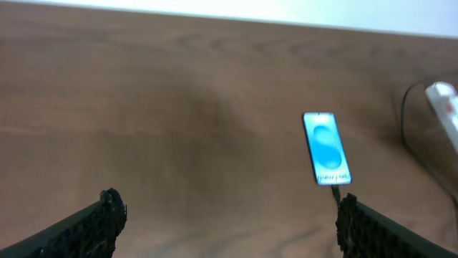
Question: How long is the phone please? No need to be exact. Spell it out.
Answer: Sixteen centimetres.

